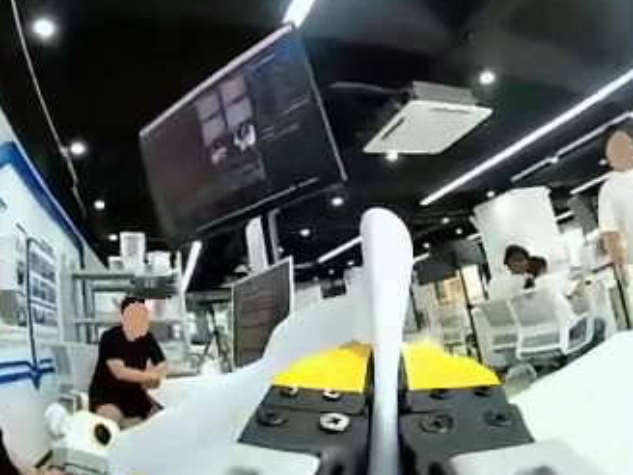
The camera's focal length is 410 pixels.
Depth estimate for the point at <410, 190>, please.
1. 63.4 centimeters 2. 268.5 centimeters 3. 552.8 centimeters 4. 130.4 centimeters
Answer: 3. 552.8 centimeters
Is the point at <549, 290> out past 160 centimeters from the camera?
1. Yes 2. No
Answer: 1. Yes
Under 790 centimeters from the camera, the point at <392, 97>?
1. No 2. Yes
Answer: 2. Yes
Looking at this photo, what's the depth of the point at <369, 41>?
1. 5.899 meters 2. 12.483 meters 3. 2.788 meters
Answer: 3. 2.788 meters
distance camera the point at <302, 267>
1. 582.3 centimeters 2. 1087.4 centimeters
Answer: 1. 582.3 centimeters
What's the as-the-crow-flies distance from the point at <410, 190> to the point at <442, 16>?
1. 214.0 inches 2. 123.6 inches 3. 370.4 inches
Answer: 2. 123.6 inches
